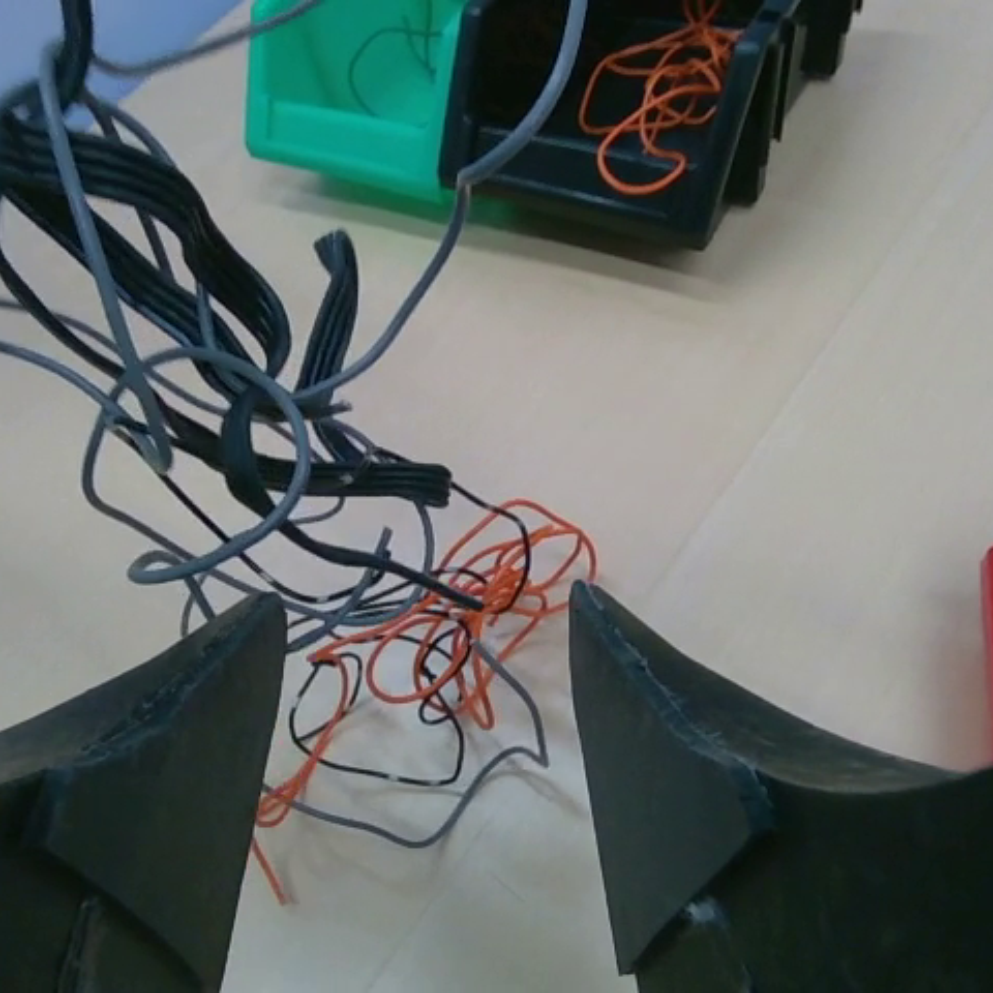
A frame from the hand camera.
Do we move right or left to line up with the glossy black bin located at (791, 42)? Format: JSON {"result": "right"}
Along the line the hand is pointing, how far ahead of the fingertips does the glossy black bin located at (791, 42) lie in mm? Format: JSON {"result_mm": 224}
